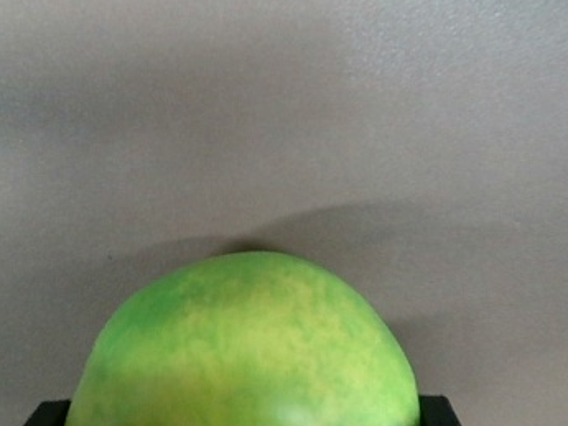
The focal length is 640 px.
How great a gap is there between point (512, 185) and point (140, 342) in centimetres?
11.3

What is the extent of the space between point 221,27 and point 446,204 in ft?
0.266

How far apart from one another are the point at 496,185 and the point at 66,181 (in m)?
0.123

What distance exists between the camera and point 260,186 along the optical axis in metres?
0.182

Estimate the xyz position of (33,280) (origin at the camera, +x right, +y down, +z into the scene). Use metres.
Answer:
(-0.074, 0.020, 0.190)

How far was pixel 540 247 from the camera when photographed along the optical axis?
0.187 meters

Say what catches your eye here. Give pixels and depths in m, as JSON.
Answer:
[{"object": "apple", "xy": [241, 418], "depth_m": 0.121}]

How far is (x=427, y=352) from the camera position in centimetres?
19.6

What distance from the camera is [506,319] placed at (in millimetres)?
193

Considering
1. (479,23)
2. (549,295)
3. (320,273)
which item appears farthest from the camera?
(549,295)

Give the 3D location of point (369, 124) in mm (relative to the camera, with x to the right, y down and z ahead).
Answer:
(24, -25, 177)

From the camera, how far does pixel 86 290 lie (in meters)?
0.191

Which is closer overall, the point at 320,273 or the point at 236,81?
the point at 320,273

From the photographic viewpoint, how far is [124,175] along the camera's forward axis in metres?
0.182

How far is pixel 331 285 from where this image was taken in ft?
0.473

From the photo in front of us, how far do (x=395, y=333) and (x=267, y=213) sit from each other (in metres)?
0.054

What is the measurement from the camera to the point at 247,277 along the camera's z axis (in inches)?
5.45
